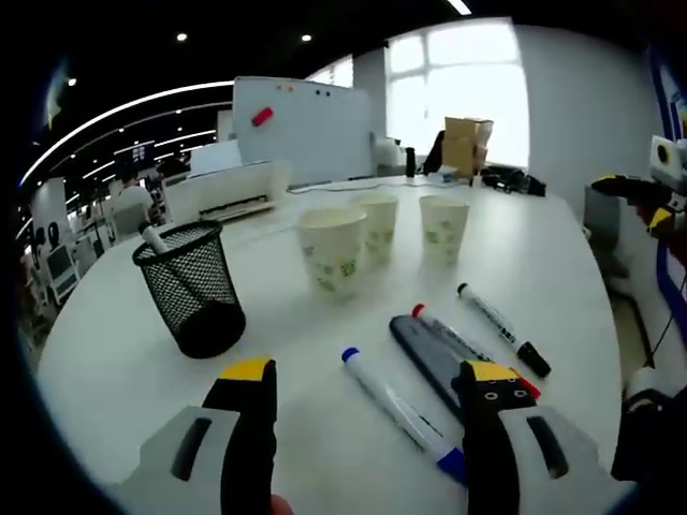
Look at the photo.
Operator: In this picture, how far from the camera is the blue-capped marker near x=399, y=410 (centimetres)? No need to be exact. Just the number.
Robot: 11
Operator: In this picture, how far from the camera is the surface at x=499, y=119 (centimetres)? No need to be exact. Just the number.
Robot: 159
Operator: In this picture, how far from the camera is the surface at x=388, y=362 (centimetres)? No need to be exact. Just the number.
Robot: 16
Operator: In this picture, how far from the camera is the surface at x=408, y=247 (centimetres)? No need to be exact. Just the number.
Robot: 35
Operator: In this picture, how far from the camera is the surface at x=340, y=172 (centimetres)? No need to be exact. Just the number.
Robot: 129
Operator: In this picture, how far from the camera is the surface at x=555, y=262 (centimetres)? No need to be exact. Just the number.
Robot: 28
